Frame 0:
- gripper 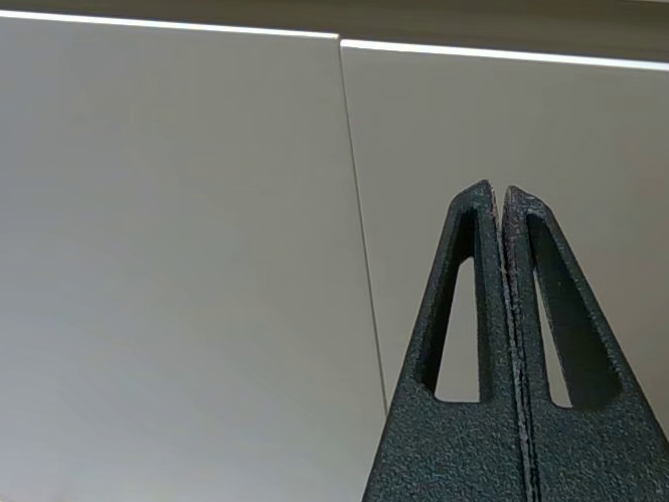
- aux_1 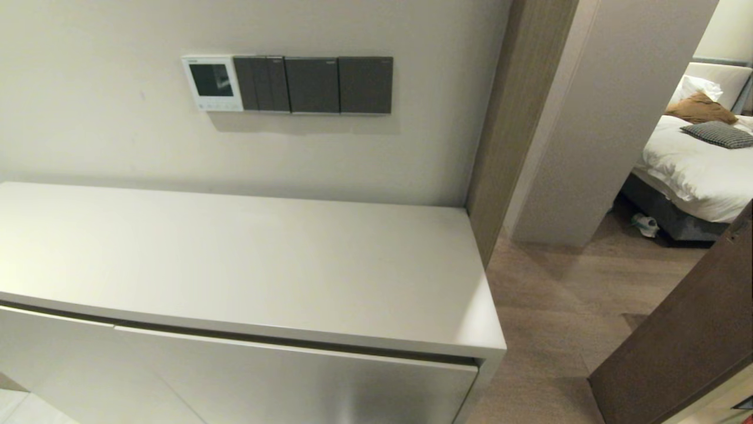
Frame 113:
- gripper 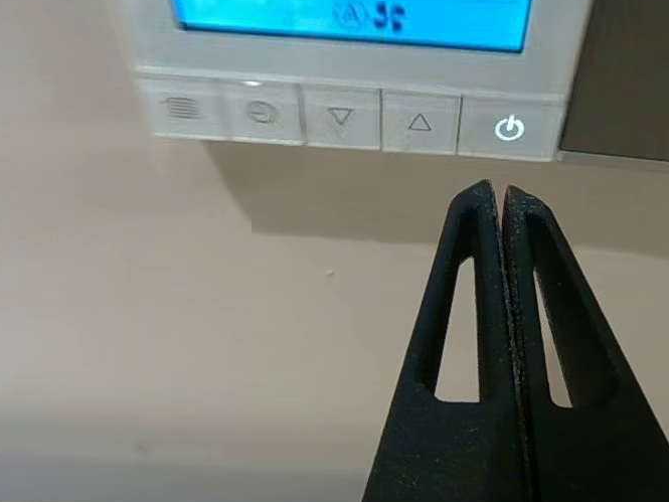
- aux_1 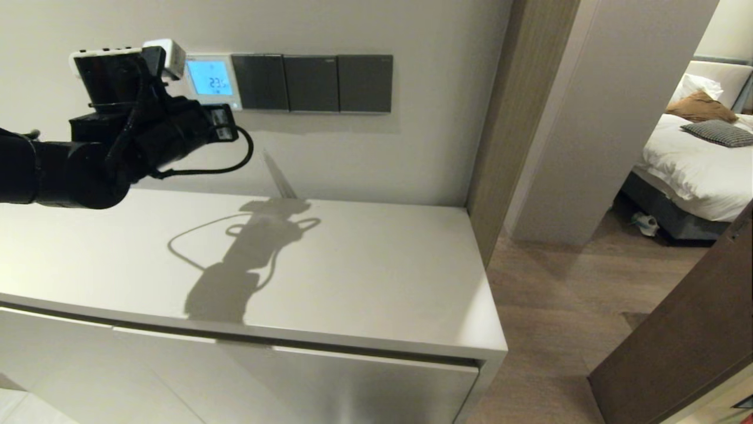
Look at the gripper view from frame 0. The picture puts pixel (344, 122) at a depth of 12.0 inches.
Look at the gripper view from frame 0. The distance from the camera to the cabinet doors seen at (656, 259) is 12.3 inches.
